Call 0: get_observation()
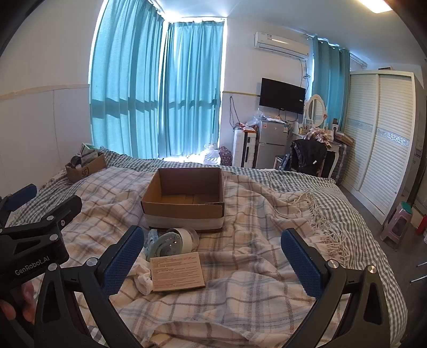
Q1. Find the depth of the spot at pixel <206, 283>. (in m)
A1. ~0.288m

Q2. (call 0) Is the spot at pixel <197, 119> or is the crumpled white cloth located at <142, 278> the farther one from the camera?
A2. The spot at pixel <197, 119>

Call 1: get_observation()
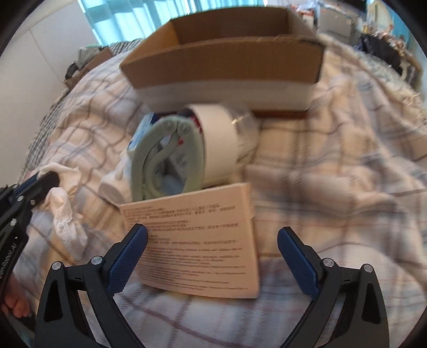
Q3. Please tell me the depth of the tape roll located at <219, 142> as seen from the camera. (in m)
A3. ~0.124m

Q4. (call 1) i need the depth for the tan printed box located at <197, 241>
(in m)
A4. ~0.094m

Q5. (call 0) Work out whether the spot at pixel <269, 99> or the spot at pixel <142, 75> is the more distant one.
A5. The spot at pixel <269, 99>

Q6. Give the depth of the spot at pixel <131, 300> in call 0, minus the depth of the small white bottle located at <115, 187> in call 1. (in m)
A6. 0.080m

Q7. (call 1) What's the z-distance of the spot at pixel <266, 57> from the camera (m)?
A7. ~0.110m

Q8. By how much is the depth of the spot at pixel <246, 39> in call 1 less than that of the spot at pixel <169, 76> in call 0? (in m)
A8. 2.059m

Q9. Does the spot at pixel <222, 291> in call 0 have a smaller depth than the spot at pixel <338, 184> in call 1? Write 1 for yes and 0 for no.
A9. 0

